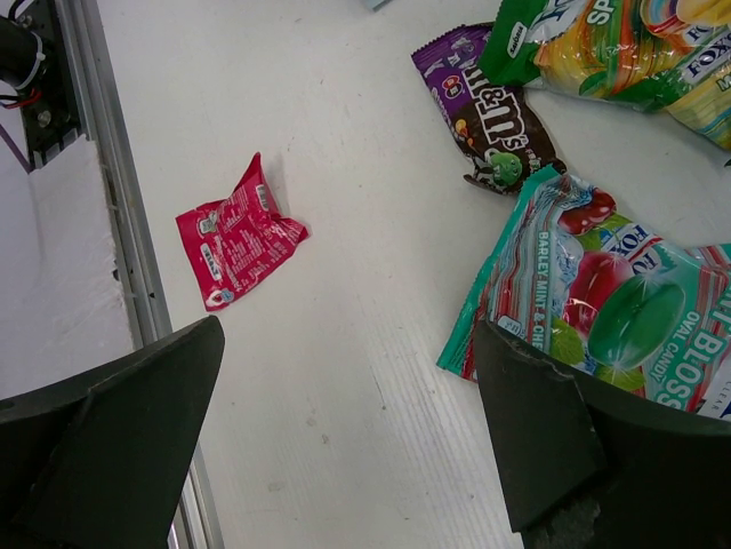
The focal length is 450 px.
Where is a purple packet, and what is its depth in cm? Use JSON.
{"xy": [498, 132], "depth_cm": 26.4}
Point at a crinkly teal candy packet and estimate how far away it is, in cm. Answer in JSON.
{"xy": [631, 308], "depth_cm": 21.6}
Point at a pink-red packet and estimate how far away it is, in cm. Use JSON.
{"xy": [237, 237], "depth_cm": 34.0}
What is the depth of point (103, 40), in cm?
47.9
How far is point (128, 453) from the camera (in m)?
0.092
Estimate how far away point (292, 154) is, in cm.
34.9
